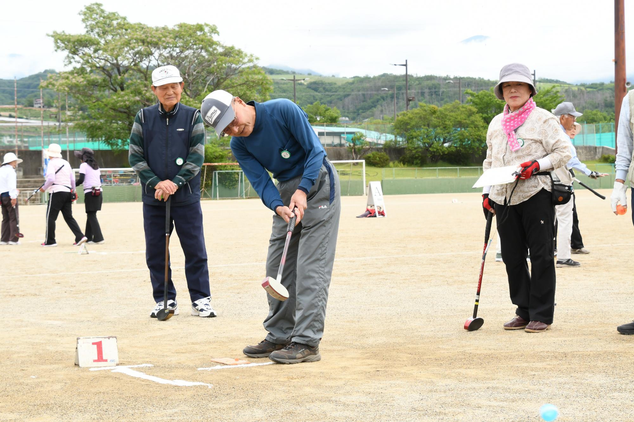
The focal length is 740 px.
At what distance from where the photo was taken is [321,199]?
4926 mm

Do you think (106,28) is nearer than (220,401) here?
No

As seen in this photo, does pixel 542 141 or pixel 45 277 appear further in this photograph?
pixel 45 277

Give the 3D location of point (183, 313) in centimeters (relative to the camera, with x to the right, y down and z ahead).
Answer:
(-126, 97, 700)

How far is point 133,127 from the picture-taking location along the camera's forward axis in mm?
6773

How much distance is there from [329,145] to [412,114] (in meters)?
8.67

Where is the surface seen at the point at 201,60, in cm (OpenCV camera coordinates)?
(-808, -1053, 5181)

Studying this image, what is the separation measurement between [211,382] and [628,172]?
11.6ft

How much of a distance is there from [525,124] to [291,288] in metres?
2.23

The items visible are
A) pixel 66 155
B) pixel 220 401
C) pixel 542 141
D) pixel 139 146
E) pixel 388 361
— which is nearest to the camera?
pixel 220 401

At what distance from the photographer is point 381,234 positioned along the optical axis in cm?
1557

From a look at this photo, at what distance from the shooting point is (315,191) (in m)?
4.91

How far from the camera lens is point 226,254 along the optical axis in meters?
12.3

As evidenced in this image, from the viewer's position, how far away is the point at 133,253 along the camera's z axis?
12680 millimetres

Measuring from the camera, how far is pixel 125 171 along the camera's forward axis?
39594mm

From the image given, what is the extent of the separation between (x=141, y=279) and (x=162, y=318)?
295 cm

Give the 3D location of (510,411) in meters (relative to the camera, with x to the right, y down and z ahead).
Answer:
(0.89, 0.92, 3.39)

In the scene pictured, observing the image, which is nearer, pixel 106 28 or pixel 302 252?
pixel 302 252

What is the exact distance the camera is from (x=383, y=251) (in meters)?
12.0

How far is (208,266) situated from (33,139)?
1969 inches

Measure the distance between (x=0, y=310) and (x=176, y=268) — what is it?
11.0 feet

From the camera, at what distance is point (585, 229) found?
50.6 ft

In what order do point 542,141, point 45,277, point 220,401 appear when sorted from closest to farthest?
point 220,401
point 542,141
point 45,277
